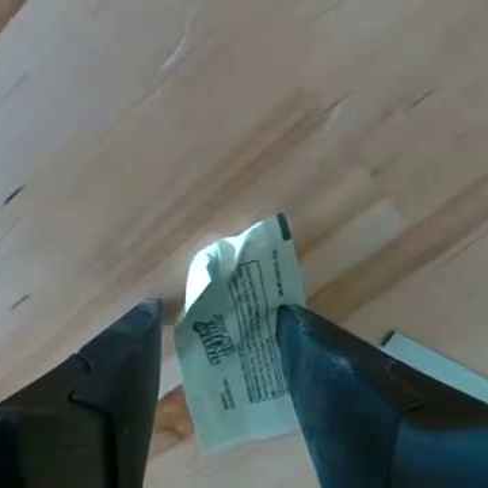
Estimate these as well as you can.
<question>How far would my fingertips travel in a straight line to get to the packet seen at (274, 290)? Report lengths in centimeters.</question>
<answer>approx 1.7 centimeters</answer>
